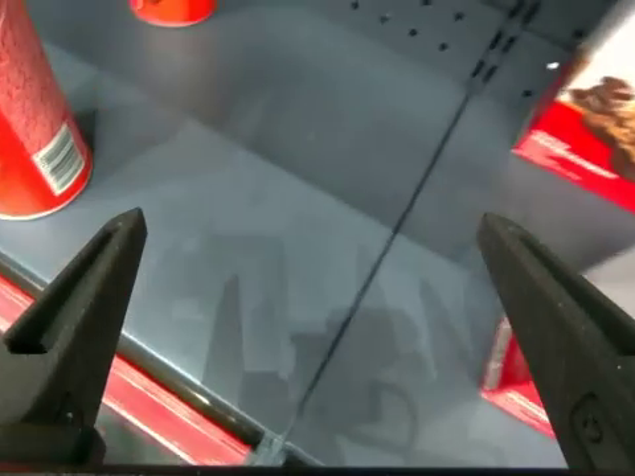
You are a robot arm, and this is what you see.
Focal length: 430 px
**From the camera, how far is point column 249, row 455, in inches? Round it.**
Estimated at 8 in.

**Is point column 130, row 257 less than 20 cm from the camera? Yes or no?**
Yes.

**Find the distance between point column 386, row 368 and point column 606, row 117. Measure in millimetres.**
Just about 201 mm.

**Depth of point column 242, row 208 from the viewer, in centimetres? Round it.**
Roughly 26 cm from the viewpoint.

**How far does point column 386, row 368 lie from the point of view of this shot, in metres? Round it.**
I'd estimate 0.23 m.

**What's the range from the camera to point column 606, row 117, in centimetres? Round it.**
27 cm.

